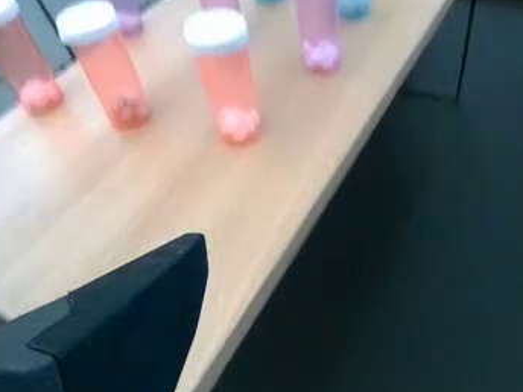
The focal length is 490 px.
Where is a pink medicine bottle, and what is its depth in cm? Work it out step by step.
Position in the image: (216, 28)
Edges: (209, 11), (252, 140)
Span in pixels = √((252 − 209)² + (140 − 11)²) = 136 px
Real span ≈ 6.4 cm
Depth = focal length × real span / span in pixels = 490 × 6.4 / 136 = 23.1 cm
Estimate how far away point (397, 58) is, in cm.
28.7
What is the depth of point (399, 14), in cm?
32.0
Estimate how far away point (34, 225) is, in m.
0.22
